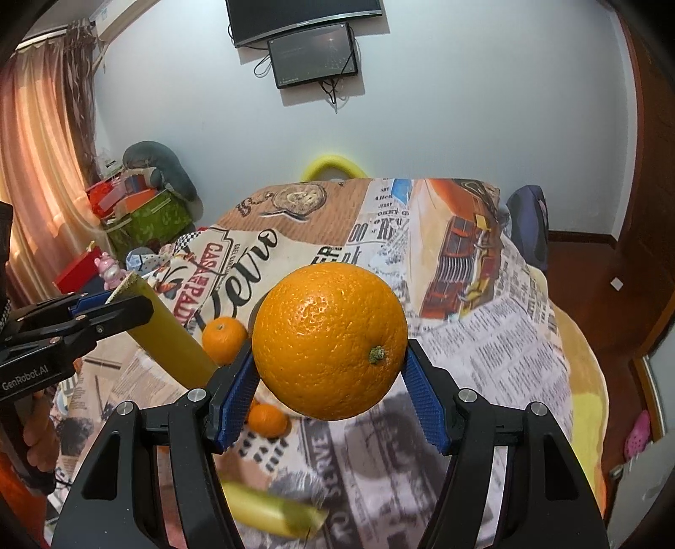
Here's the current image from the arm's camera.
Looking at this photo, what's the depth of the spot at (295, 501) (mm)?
163 millimeters
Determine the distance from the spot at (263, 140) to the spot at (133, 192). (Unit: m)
0.821 meters
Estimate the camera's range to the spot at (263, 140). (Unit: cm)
122.1 centimeters
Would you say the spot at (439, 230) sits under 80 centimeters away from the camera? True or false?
true
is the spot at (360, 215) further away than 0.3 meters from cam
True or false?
true
